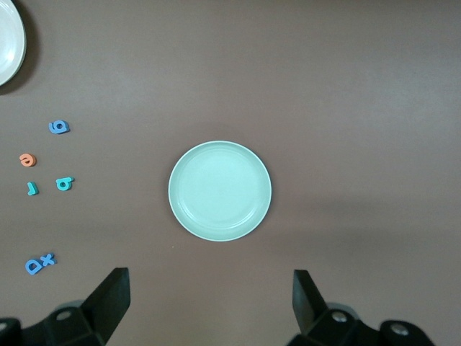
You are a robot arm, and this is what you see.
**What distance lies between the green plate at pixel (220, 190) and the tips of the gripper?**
396 mm

